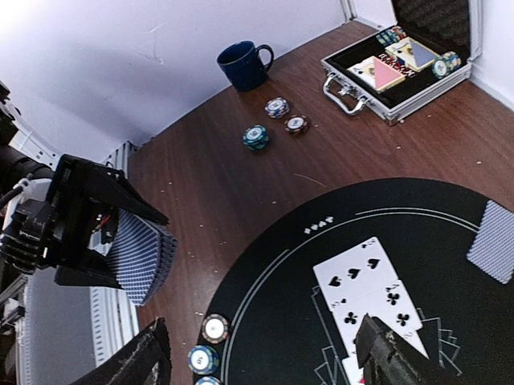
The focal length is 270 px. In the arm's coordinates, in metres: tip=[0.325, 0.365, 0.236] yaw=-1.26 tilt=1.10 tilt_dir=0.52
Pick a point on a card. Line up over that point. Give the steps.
Card: at (363, 269)
Going straight down, the gripper lands at: (342, 350)
Gap right in the picture ≈ 0.034 m
Gap up in the picture ≈ 0.091 m
Picture right, in the arm's axes = (cos(yaw), sin(yaw)) = (cos(-1.26), sin(-1.26)) = (0.306, -0.952)
Picture up, in the arm's axes = (-sin(yaw), cos(yaw)) = (0.952, 0.306)
Move = gap right × picture right + gap up × picture up = 0.034 × (0.306, -0.952) + 0.091 × (0.952, 0.306) = (0.097, -0.005) m
Target = tip + move = (0.325, 0.365) + (0.097, -0.005) = (0.422, 0.360) m
Distance to move = √(0.097² + (-0.005)²) = 0.097 m
Lined up before moving (within 0.02 m)? 0.097 ≥ 0.02, so no
